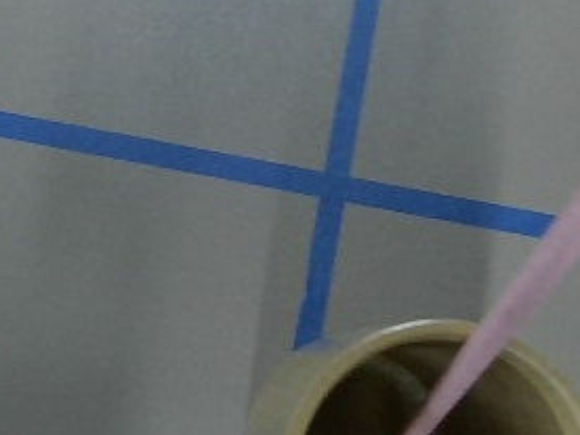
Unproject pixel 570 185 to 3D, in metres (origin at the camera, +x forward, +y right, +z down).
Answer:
(0.390, 0.109, -0.013)

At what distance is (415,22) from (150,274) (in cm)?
14.6

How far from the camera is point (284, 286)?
371 millimetres

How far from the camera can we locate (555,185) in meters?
0.389

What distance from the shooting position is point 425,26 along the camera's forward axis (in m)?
0.392

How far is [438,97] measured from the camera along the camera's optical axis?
1.275ft

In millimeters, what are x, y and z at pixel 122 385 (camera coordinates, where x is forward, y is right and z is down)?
(359, -62, 62)

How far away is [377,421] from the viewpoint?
0.360 meters

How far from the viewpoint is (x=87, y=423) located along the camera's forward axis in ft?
1.169

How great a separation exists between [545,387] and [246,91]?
0.584ft

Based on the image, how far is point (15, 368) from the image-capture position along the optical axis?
356 millimetres

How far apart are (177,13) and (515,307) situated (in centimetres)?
20.9

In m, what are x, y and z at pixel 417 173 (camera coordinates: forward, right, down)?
(0.383, 0.049, -0.017)

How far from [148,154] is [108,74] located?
0.117 feet

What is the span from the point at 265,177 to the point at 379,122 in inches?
1.97

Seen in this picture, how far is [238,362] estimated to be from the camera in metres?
0.366

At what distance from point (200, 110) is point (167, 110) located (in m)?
0.013

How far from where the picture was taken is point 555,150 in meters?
0.391
